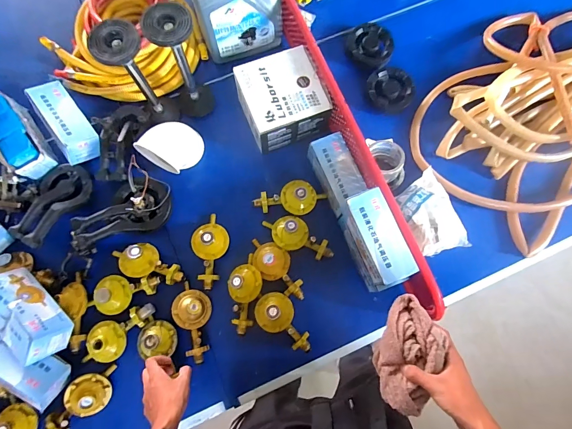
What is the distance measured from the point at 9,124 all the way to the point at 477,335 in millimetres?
1815

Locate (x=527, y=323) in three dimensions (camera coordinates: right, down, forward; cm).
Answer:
(110.8, 50.1, 153.7)

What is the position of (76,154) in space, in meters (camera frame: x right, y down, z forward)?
(-0.482, -0.139, 0.770)

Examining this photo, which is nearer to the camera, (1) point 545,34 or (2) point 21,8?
(1) point 545,34

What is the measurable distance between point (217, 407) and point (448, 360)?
1.609 ft

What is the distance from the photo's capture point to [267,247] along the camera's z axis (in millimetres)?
770

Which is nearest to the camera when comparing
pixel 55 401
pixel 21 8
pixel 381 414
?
pixel 381 414

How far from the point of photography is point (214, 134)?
34.82 inches

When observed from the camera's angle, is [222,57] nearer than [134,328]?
No

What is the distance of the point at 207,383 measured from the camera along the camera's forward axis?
0.736 meters

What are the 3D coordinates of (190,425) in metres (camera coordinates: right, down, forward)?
(-0.200, 0.444, 0.705)

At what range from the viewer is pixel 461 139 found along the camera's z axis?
32.88 inches

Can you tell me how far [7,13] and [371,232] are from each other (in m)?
1.229

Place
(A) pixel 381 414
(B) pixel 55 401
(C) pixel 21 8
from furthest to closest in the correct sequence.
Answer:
(C) pixel 21 8 → (B) pixel 55 401 → (A) pixel 381 414

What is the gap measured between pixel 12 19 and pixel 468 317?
1.957m

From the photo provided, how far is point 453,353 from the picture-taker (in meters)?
0.538

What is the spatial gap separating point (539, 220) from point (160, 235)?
0.928 m

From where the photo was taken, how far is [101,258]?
77.3 cm

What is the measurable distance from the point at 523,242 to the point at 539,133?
0.269 metres

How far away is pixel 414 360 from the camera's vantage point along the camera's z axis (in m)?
0.543

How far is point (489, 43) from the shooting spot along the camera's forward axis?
899 mm

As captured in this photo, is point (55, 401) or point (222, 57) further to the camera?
point (222, 57)

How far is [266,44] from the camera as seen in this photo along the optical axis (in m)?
0.896
